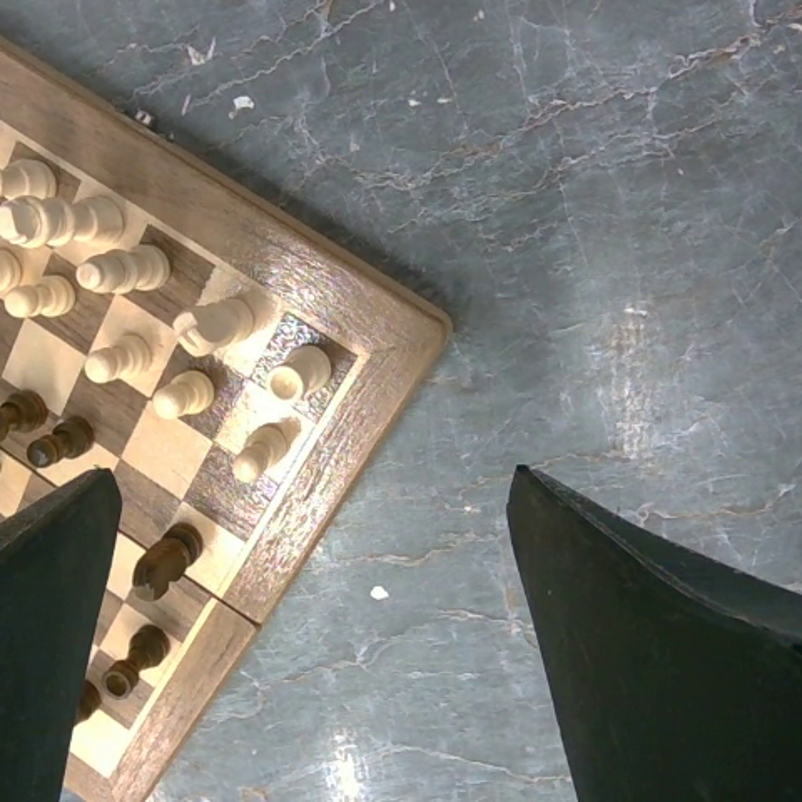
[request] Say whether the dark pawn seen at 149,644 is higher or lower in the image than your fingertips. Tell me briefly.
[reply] In the image, the dark pawn seen at 149,644 appears lower than the fingertips.
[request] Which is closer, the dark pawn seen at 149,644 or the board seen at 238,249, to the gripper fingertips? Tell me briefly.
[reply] The nearer one: the board.
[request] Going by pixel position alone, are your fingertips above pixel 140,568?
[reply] Yes.
